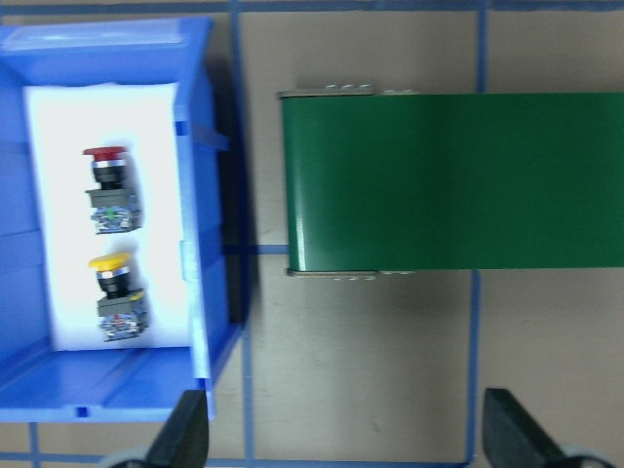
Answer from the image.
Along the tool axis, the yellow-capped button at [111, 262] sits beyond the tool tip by 25.5 centimetres.
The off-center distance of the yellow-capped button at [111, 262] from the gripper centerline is 20.0 centimetres left.
